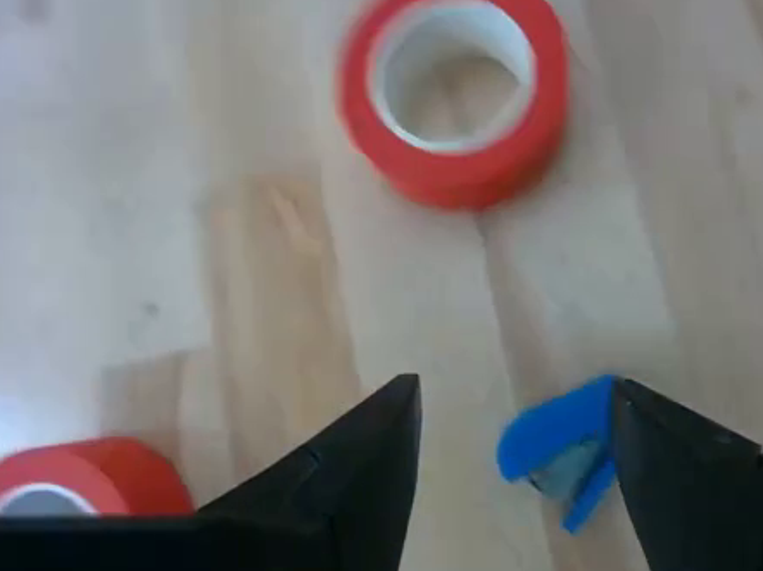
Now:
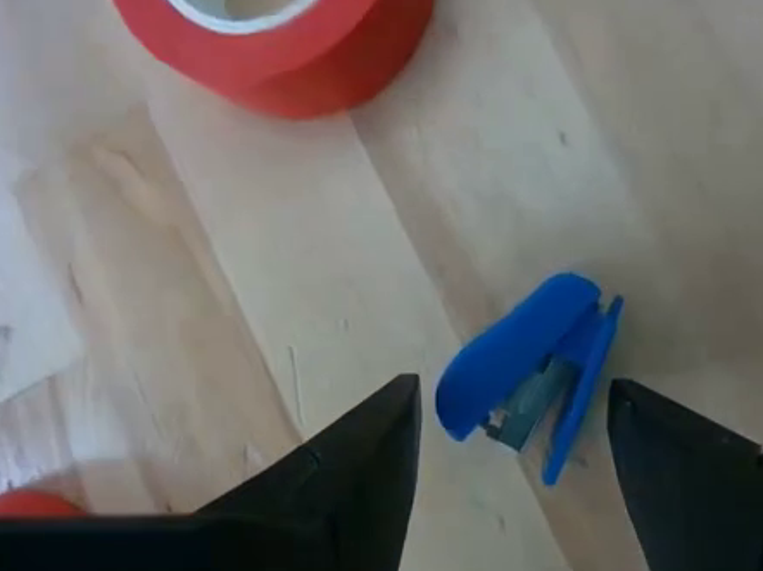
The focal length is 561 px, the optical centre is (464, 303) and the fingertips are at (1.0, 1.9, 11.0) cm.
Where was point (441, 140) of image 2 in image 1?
[538, 252]
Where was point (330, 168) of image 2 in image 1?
[452, 251]
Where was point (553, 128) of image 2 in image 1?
[623, 266]
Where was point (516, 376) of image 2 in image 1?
[560, 444]
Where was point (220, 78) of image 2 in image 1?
[404, 176]
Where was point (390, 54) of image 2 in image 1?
[513, 182]
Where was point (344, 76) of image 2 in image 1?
[486, 194]
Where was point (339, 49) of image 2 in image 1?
[492, 179]
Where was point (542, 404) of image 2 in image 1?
[576, 470]
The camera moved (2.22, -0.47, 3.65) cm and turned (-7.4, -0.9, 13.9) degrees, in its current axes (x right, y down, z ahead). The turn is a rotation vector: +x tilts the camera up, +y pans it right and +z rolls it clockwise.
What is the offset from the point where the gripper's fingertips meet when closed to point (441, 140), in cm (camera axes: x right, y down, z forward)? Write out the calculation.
Match in image 1: (538, 252)
Lens distortion: small
With the camera's turn undone = (538, 252) rotated by (7.4, 0.9, -13.9) degrees = (525, 160)
Parallax in x = 525 - 441 = 84 px
Pixels from centre = 525 - 464 = 61 px
Depth = (focal length * move right - pixels from centre * move ahead) / parallax = (561 * 2.22 - 61 * 3.65) / 84 = (1245.42 - 222.65) / 84 = 1022.77 / 84 = 12.2 cm
Right of the camera = (x - centre x) * depth / focal length = (441 - 464) * 12.2 / 561 = -0.5 cm
Down from the camera = (y - centre y) * depth / focal length = (140 - 303) * 12.2 / 561 = -3.5 cm
Offset = (right, down, depth) - fingertips = (-0.5, -3.5, 12.2) - (1.0, 1.9, 11.0) = (-1.5, -5.4, 1.2) cm
Between the fingers? no
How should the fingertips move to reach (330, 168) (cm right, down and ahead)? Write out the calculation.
Match in image 1: (452, 251)
Lens distortion: small
With the camera's turn undone = (452, 251) rotated by (7.4, 0.9, -13.9) degrees = (439, 181)
Parallax in x = 439 - 330 = 109 px
Pixels from centre = 439 - 464 = -25 px
Depth = (focal length * move right - pixels from centre * move ahead) / parallax = (561 * 2.22 - (-25) * 3.65) / 109 = (1245.42 - (-91.25)) / 109 = 1336.67 / 109 = 12.3 cm
Right of the camera = (x - centre x) * depth / focal length = (330 - 464) * 12.3 / 561 = -2.9 cm
Down from the camera = (y - centre y) * depth / focal length = (168 - 303) * 12.3 / 561 = -3.0 cm
Offset = (right, down, depth) - fingertips = (-2.9, -3.0, 12.3) - (1.0, 1.9, 11.0) = (-3.9, -4.9, 1.3) cm
Between the fingers? no
